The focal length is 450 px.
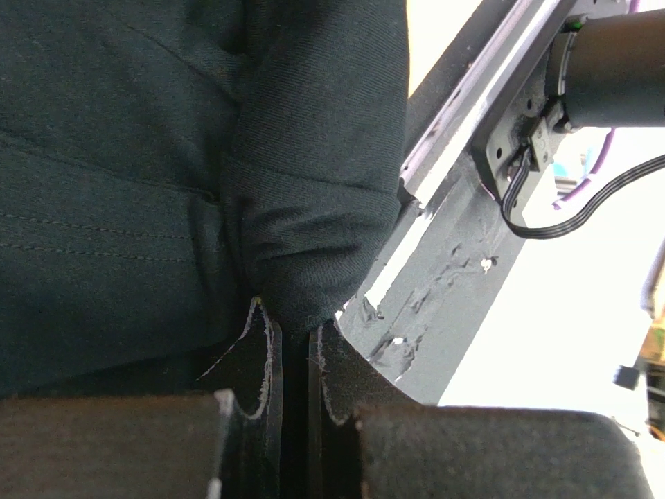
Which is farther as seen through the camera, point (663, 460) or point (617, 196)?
point (663, 460)

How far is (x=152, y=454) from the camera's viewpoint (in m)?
0.030

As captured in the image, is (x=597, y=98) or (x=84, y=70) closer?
(x=84, y=70)

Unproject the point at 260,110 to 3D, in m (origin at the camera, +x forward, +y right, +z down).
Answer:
(0.126, -0.021, -0.039)

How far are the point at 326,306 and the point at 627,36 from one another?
240mm

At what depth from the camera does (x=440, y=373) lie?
0.266 m

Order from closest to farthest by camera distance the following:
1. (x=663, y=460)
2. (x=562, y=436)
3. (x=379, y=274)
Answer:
1. (x=562, y=436)
2. (x=379, y=274)
3. (x=663, y=460)

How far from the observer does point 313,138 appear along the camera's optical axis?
12.5 centimetres

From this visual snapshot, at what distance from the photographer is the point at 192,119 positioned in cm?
12.4

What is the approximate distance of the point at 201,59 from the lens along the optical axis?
0.122 metres

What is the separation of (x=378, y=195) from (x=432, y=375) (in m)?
0.158

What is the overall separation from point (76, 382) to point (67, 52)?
8.3cm

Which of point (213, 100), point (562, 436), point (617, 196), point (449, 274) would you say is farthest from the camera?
point (617, 196)

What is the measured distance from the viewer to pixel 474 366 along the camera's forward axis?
0.298 m

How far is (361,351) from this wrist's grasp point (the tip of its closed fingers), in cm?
7.9

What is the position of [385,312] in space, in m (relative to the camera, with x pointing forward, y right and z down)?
(0.223, 0.026, 0.031)

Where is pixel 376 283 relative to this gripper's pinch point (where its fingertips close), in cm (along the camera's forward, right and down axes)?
(6.6, 3.2, -0.4)

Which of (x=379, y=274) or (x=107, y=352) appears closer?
(x=107, y=352)

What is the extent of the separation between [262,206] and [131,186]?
0.116ft

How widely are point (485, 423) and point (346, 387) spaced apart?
0.048m

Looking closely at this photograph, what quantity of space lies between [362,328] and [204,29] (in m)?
0.142

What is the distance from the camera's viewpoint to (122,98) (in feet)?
0.360

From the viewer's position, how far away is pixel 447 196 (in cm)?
24.4

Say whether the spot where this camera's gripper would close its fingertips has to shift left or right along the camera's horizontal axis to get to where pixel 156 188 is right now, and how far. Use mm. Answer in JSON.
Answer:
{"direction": "left", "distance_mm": 36}

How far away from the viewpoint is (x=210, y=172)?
13.2 cm

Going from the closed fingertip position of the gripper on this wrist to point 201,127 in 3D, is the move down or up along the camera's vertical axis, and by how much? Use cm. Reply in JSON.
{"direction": "up", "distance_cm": 5.5}

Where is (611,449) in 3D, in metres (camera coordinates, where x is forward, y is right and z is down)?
(0.032, 0.019, 0.014)
